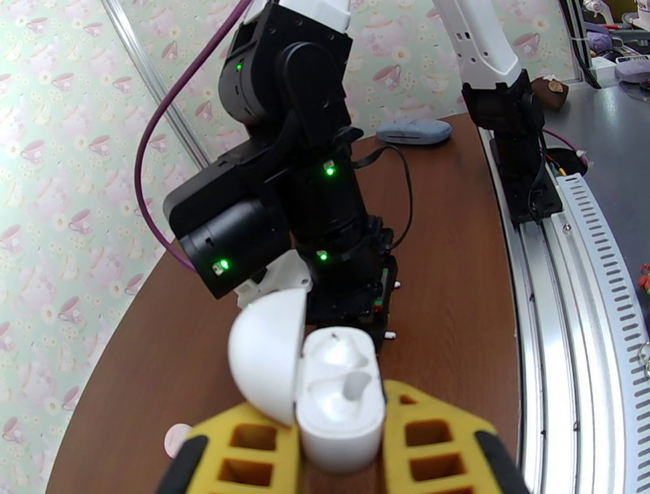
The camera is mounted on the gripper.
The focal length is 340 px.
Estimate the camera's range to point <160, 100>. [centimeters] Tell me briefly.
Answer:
The depth is 82.9 cm.
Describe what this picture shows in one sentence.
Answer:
A yellow gripper holds a small open white case above a brown table, with black and white robot arms and floral wallpaper behind it.
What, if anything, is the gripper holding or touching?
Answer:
The yellow gripper is holding a small white case with its lid open.
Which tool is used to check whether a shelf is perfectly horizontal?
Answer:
A spirit level
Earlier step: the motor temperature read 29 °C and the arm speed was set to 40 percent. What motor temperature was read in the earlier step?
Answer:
29 °C
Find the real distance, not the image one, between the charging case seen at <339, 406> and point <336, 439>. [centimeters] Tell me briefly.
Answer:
That's roughly 0.8 cm.
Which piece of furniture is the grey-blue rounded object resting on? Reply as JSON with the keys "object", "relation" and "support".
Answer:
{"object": "grey-blue rounded object", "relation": "on", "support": "brown table"}
